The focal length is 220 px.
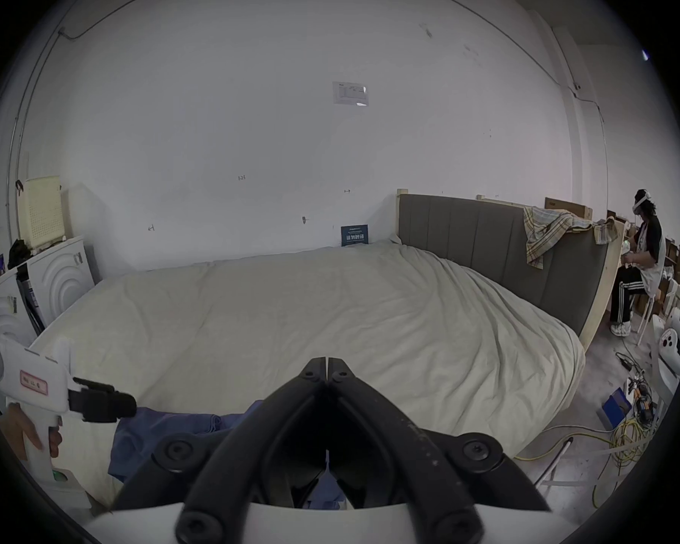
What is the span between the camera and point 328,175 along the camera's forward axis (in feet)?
3.82

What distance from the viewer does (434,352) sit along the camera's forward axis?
1.390 ft

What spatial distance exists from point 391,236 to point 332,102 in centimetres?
92.0

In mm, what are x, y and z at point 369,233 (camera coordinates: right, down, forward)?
(189, -244, 1353)

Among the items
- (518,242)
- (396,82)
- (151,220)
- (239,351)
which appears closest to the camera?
(239,351)

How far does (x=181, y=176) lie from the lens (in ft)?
3.03

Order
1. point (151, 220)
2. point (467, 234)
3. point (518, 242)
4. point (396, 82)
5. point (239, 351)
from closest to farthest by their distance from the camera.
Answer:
1. point (239, 351)
2. point (518, 242)
3. point (467, 234)
4. point (151, 220)
5. point (396, 82)

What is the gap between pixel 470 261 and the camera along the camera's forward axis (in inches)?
28.67

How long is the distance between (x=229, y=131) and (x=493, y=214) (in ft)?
4.31

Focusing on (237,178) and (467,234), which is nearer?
(467,234)

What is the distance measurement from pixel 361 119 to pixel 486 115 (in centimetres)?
123.0

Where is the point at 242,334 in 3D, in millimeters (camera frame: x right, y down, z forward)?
(-250, 162, 500)

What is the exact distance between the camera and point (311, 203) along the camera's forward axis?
46.95 inches

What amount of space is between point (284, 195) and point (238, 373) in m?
1.00

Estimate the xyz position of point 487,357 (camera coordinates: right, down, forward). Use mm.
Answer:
(327, 189, 381)

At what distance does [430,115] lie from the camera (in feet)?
3.84

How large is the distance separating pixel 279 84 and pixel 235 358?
1.36 m

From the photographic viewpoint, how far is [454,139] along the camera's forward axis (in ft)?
4.18

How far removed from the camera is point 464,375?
13.94 inches

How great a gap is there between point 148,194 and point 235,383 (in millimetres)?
1271

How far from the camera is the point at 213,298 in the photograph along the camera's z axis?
672 mm

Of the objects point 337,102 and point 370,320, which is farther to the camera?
point 337,102
